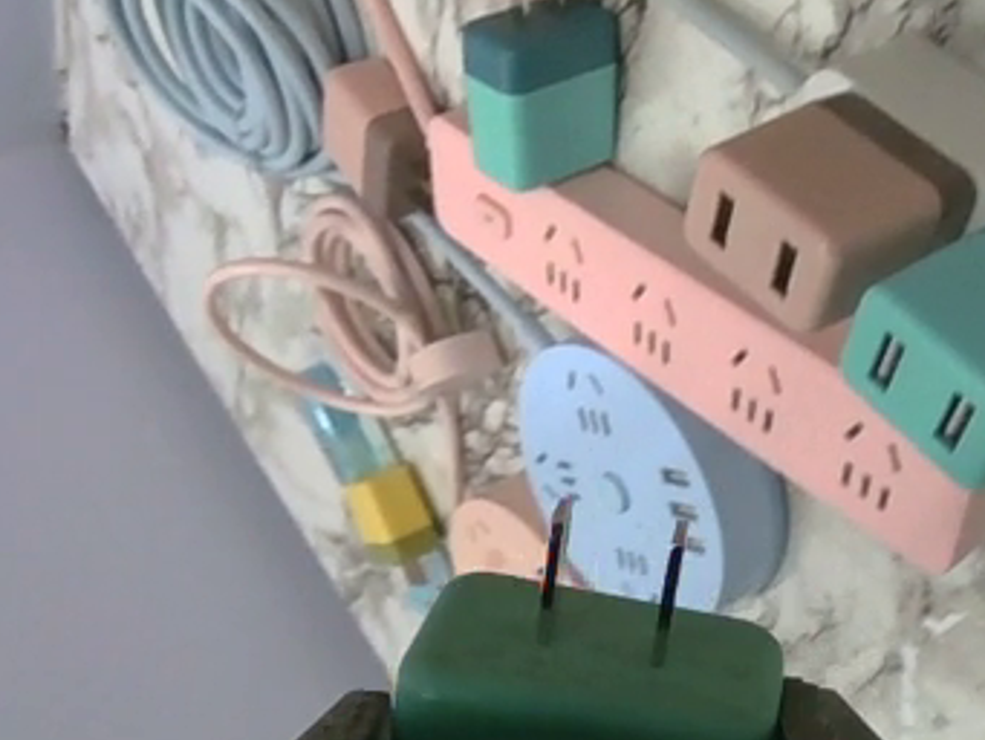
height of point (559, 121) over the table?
25 millimetres.
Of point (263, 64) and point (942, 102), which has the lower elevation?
Point (942, 102).
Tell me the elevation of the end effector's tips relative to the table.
183 millimetres.
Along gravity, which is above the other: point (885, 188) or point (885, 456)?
Point (885, 188).
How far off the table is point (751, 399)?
29 millimetres.
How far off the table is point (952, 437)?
75 millimetres.
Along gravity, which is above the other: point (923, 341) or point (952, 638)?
Point (923, 341).
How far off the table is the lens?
245 millimetres.
